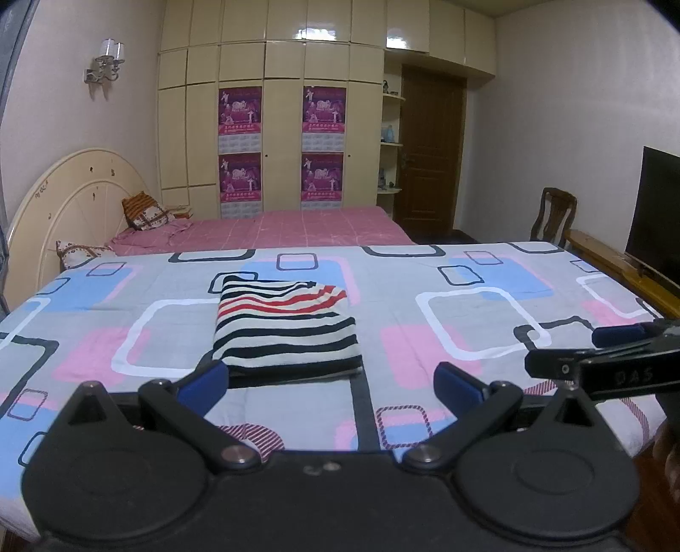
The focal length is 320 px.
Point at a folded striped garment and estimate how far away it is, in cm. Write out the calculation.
Location: (286, 325)
Opposite edges: (214, 332), (353, 317)
Size in the image = sqrt((353 - 214)^2 + (332 - 317)^2) = 140 px
Actual size ≈ 21.1 cm
Distance = focal length * actual size / size in the image = 320 * 21.1 / 140 = 48.2 cm
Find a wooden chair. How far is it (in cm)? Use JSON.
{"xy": [553, 212], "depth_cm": 212.8}
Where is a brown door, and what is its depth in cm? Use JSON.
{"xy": [429, 157], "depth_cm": 325.4}
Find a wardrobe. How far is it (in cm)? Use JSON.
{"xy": [276, 106], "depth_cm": 238.9}
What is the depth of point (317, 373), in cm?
41.6
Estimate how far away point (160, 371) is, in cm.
41.3
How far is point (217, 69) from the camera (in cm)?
210.0
